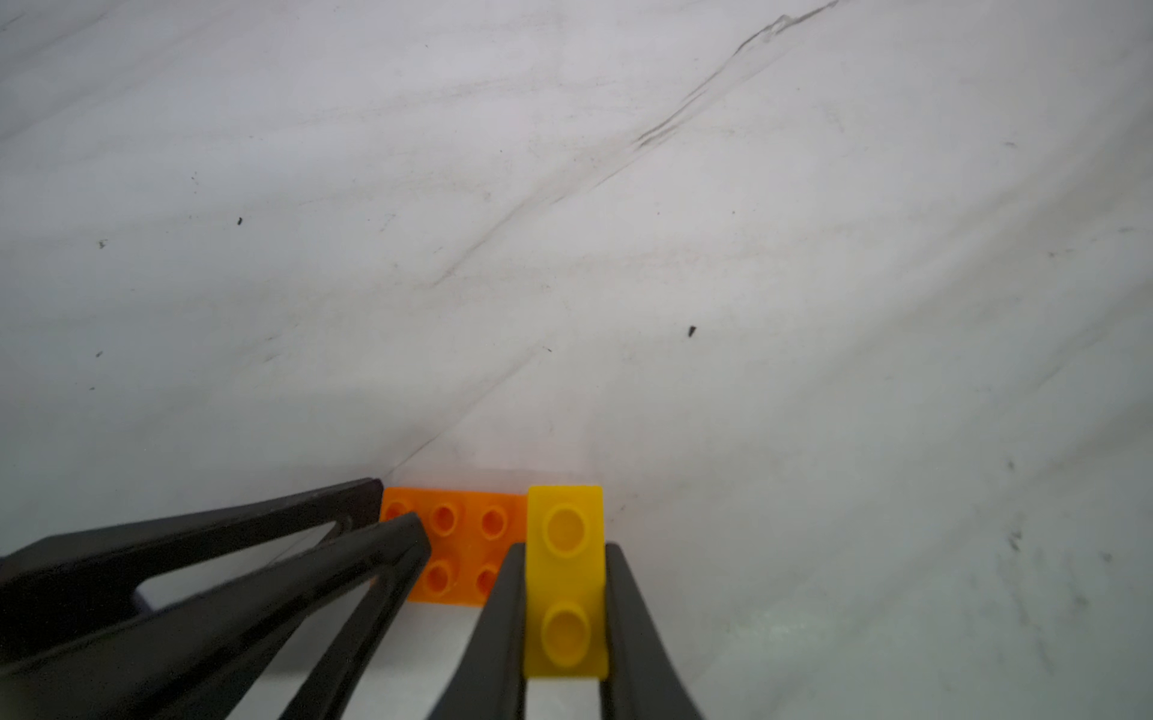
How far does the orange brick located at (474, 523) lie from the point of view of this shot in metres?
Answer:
about 0.119 meters
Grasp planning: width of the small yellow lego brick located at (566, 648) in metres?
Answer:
about 0.016 meters
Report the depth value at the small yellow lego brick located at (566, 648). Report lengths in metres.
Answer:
about 0.075 meters
